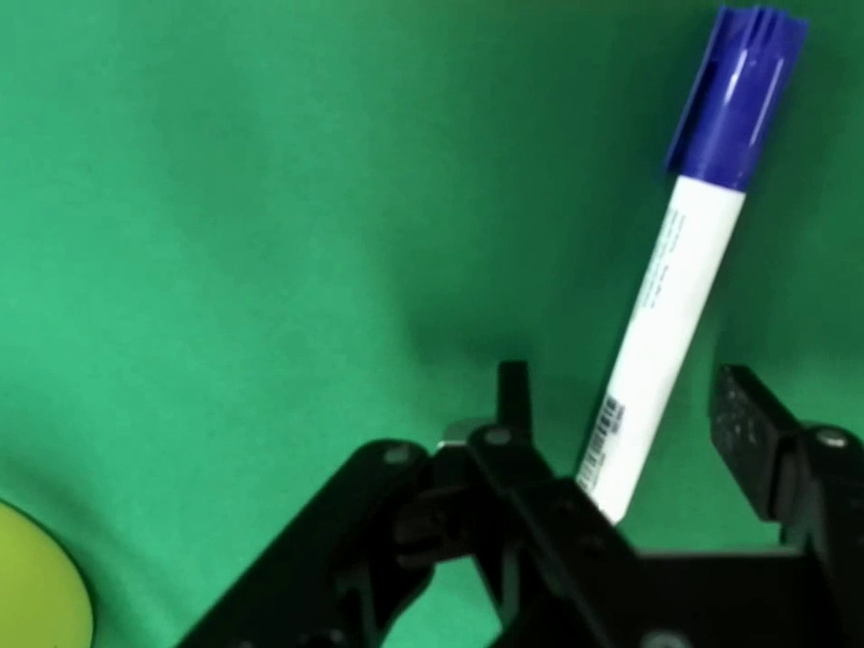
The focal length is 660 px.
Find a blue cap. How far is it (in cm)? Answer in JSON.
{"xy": [759, 37], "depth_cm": 13.9}
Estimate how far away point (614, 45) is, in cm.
15.1
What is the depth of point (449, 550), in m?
0.120
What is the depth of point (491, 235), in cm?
16.3
